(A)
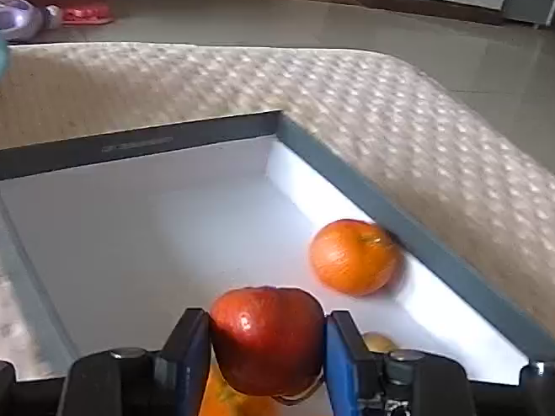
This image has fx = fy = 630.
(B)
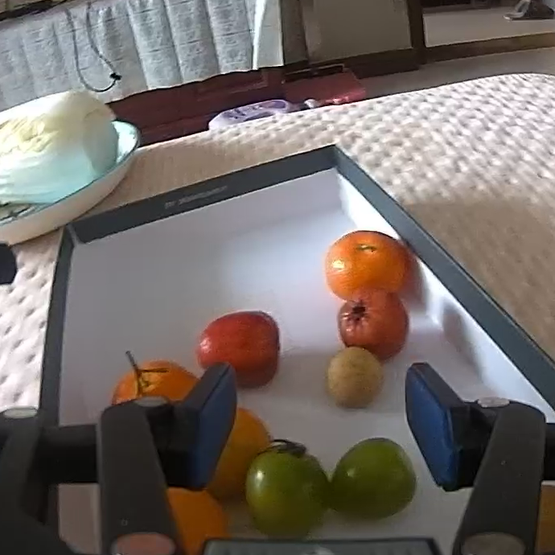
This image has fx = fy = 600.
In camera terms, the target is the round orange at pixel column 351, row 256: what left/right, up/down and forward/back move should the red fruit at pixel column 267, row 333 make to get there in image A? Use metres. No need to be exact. right 0.04, up 0.00, forward 0.14
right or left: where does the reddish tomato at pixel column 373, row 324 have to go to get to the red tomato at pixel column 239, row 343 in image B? left
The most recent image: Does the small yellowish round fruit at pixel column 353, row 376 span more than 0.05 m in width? no
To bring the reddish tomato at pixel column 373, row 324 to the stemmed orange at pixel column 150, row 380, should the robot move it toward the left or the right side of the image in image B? left
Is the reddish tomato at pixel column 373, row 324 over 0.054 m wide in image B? no
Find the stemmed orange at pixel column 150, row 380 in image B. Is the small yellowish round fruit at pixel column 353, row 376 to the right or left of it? right
